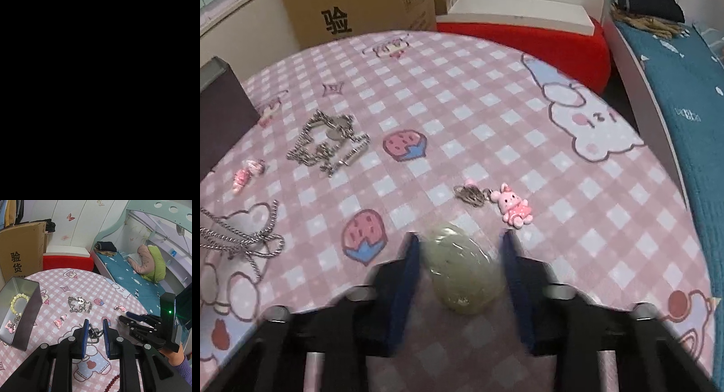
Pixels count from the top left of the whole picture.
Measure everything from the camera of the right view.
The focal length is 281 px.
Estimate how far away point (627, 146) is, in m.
0.166
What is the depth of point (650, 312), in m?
0.062
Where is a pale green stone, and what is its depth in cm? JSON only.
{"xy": [465, 271], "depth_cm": 11.5}
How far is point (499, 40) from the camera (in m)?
1.079
